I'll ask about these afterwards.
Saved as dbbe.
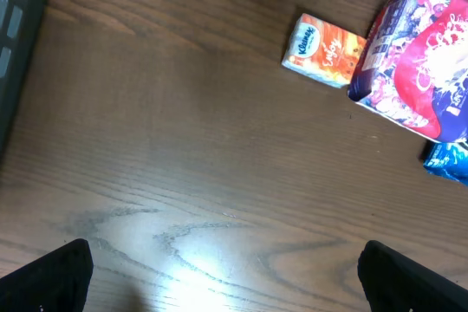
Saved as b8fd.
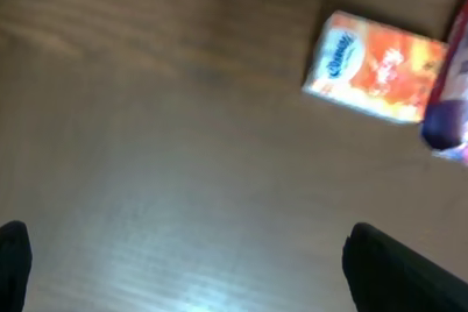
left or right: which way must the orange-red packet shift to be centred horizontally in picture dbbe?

Left.

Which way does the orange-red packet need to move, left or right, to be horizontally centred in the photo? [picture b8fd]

Left.

